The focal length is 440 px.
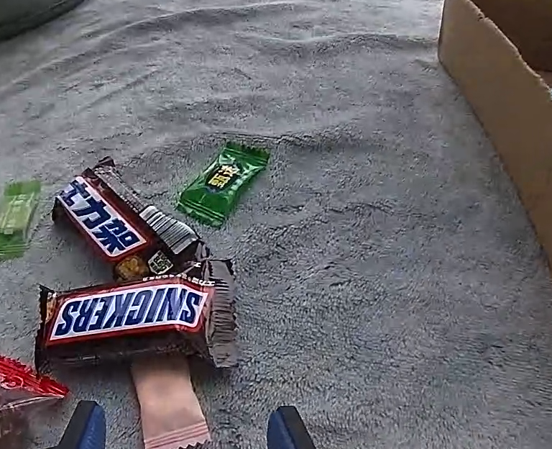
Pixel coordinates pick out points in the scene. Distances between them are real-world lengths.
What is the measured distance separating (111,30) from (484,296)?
0.328m

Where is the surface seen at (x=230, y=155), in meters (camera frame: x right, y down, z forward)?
(-0.022, -0.034, 0.216)

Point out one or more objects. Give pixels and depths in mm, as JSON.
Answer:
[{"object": "pink sachet", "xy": [172, 417], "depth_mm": 135}, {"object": "cardboard box", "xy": [530, 137], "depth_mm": 180}, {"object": "dark green candy", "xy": [224, 183], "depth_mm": 200}]

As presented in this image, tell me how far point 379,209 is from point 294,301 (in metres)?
0.060

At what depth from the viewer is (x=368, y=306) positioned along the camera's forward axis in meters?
0.166

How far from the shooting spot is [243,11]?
32.2cm

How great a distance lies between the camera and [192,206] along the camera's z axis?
19.6cm

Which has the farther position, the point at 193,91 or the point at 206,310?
the point at 193,91

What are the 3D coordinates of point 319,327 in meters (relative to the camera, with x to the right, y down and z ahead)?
(0.017, 0.037, 0.161)

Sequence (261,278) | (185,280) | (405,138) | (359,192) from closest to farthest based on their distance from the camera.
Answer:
(185,280), (261,278), (359,192), (405,138)

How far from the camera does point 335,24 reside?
1.020ft

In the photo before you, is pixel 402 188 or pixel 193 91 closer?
pixel 402 188

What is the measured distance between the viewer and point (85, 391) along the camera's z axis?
0.143 metres

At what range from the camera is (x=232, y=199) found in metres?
0.196

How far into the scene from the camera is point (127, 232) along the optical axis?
0.168m

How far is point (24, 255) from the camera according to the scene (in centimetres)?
18.4

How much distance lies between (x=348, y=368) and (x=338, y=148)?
4.40 inches

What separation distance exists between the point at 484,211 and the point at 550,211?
34mm
